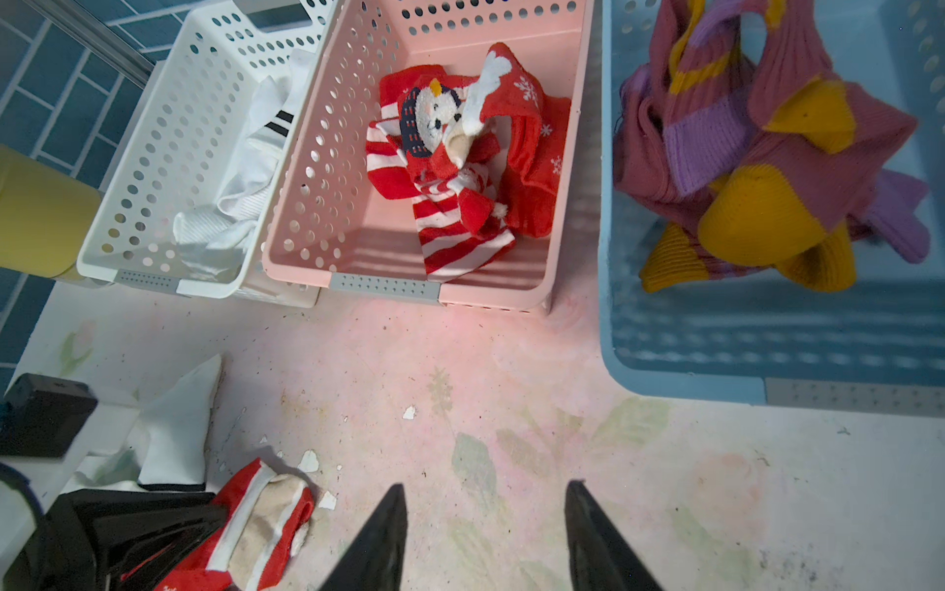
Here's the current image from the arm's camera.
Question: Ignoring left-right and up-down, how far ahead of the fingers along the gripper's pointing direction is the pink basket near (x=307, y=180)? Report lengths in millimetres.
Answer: Roughly 218 millimetres.

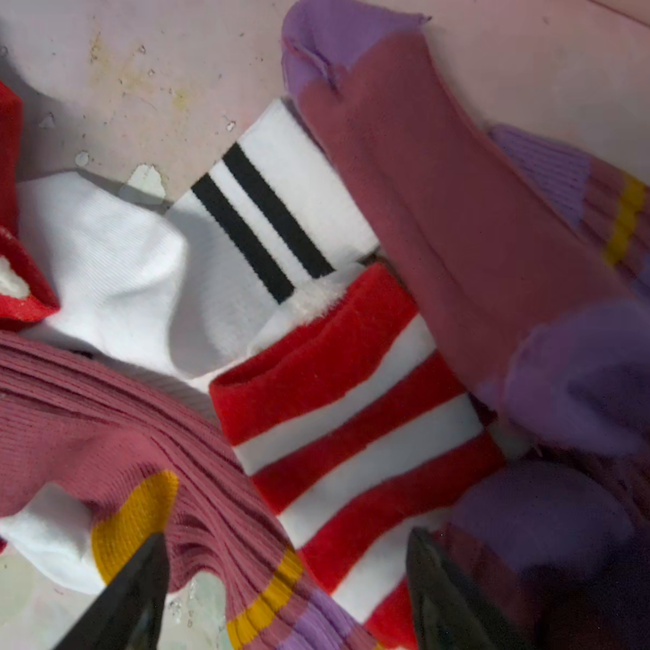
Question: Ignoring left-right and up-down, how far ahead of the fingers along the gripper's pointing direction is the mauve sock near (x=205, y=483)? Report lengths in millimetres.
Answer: Roughly 46 millimetres.

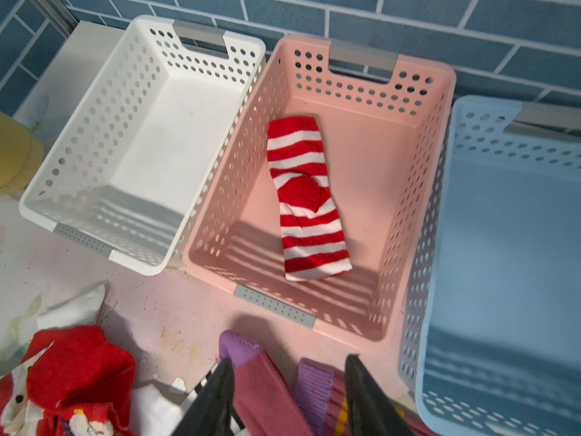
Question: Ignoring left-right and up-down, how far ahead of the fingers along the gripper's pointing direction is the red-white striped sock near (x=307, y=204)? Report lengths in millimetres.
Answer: Roughly 231 millimetres.

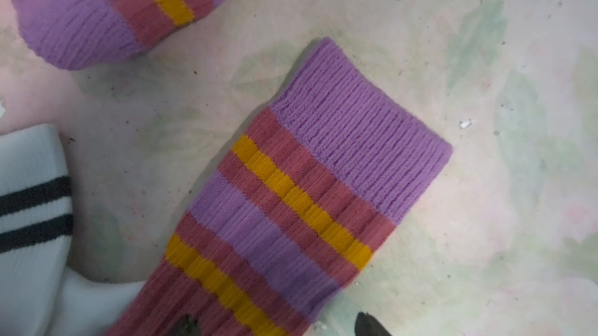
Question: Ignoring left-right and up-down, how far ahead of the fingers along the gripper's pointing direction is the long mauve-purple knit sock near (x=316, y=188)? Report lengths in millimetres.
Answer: Roughly 33 millimetres.

